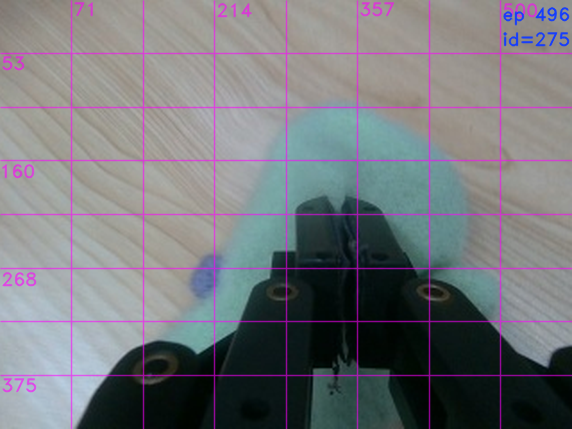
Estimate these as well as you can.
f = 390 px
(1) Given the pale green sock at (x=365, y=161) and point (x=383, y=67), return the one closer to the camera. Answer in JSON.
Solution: {"estimate": "pale green sock at (x=365, y=161)"}
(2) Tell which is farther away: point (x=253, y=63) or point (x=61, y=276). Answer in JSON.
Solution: {"estimate": "point (x=253, y=63)"}
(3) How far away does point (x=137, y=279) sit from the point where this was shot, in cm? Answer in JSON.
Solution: {"estimate_cm": 13.4}
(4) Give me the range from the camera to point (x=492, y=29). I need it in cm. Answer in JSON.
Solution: {"estimate_cm": 17.4}
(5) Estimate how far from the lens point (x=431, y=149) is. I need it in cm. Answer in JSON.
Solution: {"estimate_cm": 15.0}
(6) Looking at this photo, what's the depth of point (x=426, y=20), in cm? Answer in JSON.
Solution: {"estimate_cm": 17.8}
